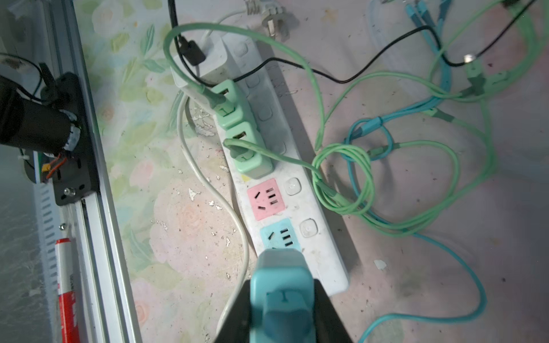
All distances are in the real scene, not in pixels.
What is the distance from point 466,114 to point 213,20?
339mm

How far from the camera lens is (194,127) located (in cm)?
26.7

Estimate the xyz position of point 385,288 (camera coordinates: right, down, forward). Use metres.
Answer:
(0.108, 0.105, 0.199)

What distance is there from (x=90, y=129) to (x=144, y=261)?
0.717ft

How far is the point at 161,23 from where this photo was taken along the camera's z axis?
30.2 centimetres

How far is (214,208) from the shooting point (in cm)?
24.6

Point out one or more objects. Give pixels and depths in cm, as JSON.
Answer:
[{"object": "power strip", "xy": [324, 261], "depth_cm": 18.4}, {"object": "green adapters", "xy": [252, 160], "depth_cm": 16.4}, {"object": "teal plug", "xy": [280, 274], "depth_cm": 7.4}]

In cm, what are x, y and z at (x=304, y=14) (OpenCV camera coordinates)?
(3.3, -20.2, 25.4)

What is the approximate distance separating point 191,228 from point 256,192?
110mm

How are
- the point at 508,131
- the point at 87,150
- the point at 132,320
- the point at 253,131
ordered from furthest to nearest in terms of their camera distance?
1. the point at 87,150
2. the point at 132,320
3. the point at 508,131
4. the point at 253,131

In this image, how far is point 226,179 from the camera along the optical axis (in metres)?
0.248

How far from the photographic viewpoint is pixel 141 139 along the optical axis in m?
0.283

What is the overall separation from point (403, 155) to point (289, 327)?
0.680 ft

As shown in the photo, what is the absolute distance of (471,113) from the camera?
20.1 cm

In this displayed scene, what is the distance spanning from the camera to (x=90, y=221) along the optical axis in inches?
11.13

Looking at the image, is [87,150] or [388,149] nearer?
[388,149]

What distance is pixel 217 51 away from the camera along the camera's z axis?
0.172m

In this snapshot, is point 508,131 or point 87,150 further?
point 87,150
